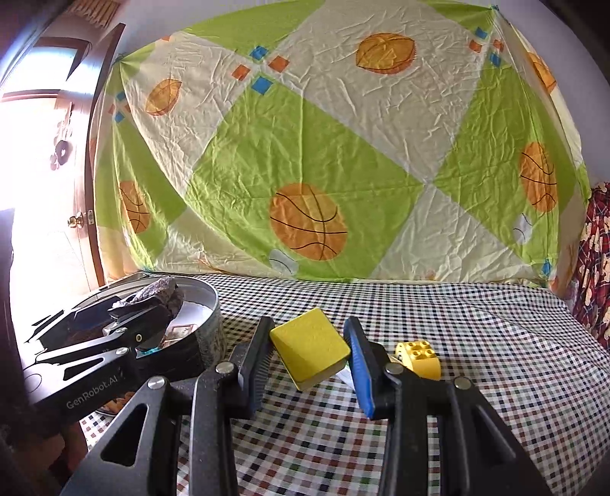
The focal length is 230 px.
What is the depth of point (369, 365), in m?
0.076
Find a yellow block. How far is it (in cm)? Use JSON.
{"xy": [311, 345], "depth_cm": 9.9}
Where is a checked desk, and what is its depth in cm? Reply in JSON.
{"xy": [477, 343], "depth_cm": 25.0}
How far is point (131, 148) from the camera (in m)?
0.488
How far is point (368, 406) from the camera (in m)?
0.063
